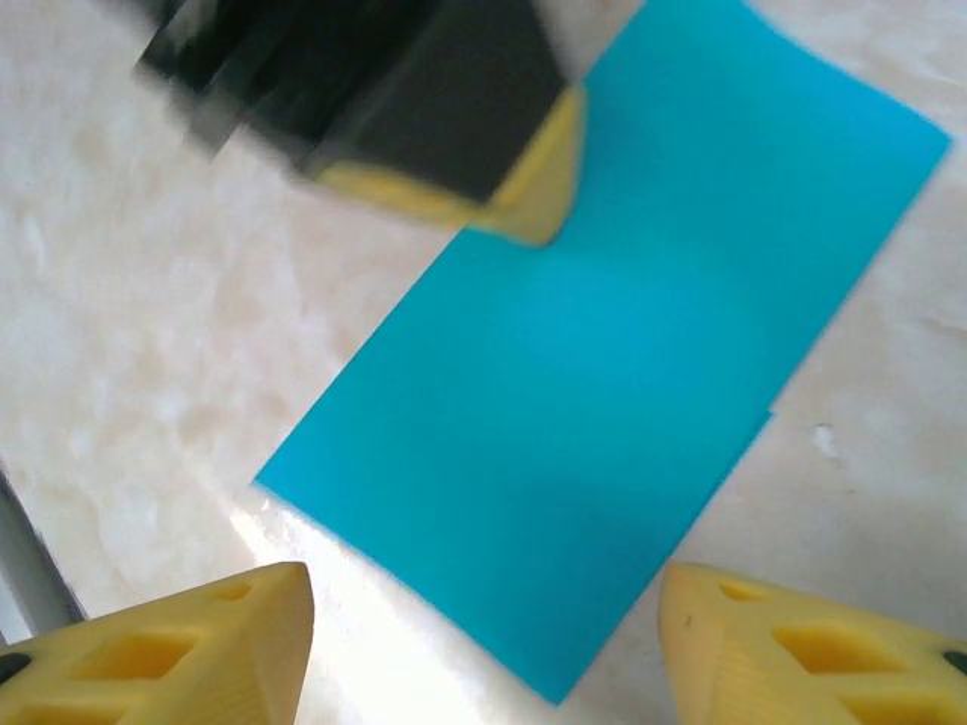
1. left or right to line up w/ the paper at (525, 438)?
Right.
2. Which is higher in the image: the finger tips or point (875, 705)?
The finger tips.
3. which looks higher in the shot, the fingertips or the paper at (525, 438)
The paper at (525, 438).
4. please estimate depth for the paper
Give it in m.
Approximately 0.166 meters.
